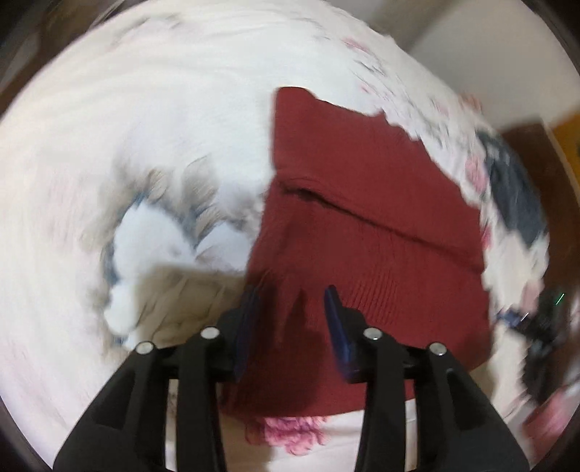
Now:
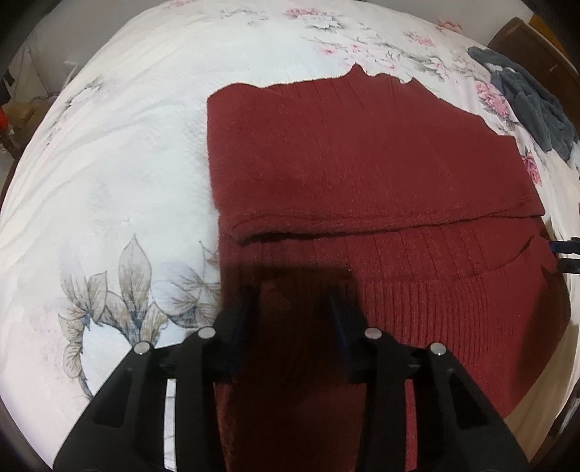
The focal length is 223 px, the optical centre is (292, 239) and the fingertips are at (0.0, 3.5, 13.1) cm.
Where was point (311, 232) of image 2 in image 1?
[330, 201]
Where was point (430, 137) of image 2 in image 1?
[414, 184]
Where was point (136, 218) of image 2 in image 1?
[209, 145]
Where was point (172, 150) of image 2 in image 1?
[244, 111]
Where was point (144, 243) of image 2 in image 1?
[213, 164]
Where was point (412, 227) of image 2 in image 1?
[386, 229]
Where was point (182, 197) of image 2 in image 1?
[249, 147]
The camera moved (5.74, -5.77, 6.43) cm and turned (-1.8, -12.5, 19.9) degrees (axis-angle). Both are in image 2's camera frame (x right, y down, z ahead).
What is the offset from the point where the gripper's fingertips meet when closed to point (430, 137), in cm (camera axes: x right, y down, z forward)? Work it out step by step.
Match in image 1: (414, 184)
Lens distortion: too large to triangulate
Estimated depth ~ 21.9 cm
Right of the camera ~ 17.4 cm
Down from the camera ~ -12.7 cm
From the fingertips = (right, down, depth) - fingertips = (17.4, -12.7, 21.9) - (0.0, 3.5, 13.1) = (17.4, -16.2, 8.8) cm
Between the fingers? no
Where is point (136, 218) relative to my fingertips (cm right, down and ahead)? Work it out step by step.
Match in image 1: (209, 145)
Lens distortion: too large to triangulate
Estimated depth ~ 14.7 cm
Right of the camera ~ -12.5 cm
Down from the camera ~ -1.7 cm
From the fingertips = (right, down, depth) - fingertips = (-12.5, -1.7, 14.7) - (0.0, 3.5, 13.1) = (-12.5, -5.2, 1.6) cm
Between the fingers? no
